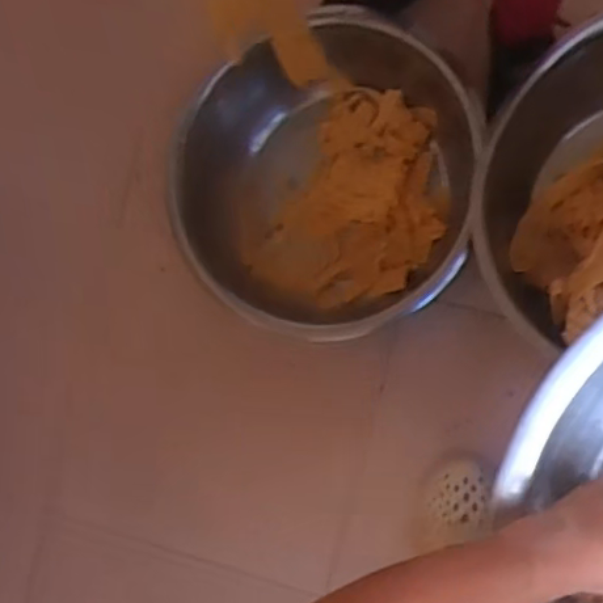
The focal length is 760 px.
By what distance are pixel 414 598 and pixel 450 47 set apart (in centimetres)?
118.5

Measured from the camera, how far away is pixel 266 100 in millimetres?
1394

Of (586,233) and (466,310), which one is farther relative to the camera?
(466,310)

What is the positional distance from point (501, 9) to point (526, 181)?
31.2cm

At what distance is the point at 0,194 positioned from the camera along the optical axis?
1845 millimetres

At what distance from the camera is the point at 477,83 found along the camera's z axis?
1.404 metres

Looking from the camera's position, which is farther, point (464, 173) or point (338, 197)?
point (338, 197)

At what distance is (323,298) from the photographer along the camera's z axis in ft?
4.744

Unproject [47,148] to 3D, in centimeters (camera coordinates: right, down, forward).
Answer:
(-57.3, -33.9, 187.0)

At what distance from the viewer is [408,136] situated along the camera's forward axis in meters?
1.421

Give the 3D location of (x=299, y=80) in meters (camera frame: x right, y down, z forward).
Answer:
(0.001, -0.310, 1.148)

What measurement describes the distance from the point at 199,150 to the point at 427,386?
59.2 cm

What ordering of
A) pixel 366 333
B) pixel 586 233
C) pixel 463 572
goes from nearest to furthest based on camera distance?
pixel 463 572, pixel 586 233, pixel 366 333

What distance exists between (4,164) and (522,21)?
1.176 metres

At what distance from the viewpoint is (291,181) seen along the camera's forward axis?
144.9 cm

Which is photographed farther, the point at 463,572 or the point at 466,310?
the point at 466,310

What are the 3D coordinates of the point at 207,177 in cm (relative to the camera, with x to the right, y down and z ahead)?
(-16.2, -21.5, 142.4)

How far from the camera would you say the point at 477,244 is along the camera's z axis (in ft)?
3.999

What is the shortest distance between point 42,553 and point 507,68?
125.6 centimetres

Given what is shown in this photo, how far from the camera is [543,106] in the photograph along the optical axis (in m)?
1.438

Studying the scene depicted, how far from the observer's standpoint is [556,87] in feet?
4.719

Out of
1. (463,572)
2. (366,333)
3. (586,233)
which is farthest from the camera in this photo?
(366,333)

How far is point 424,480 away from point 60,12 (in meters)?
1.374
